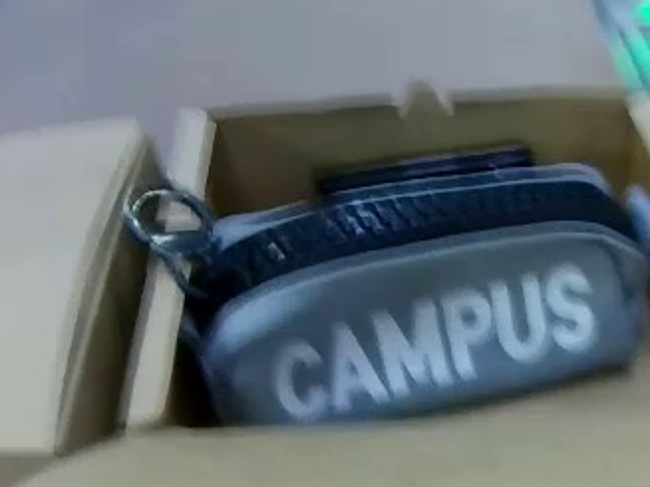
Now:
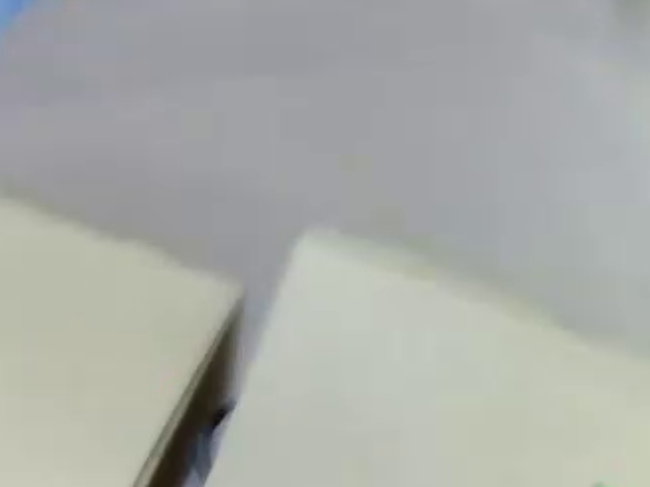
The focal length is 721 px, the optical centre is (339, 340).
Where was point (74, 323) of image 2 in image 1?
[25, 194]
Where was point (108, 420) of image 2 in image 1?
[66, 238]
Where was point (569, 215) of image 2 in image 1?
[439, 19]
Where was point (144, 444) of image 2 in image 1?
[97, 241]
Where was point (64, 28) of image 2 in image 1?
out of view
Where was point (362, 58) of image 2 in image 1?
out of view
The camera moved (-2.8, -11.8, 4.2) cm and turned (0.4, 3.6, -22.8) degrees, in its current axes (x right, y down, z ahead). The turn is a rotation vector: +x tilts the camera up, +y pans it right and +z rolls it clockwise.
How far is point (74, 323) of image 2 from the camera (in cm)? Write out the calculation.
Match in image 1: (25, 194)
Lens distortion: too large to triangulate
Depth: about 27.0 cm
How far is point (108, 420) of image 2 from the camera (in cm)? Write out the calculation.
Match in image 1: (66, 238)
Lens distortion: too large to triangulate
Depth: about 25.1 cm
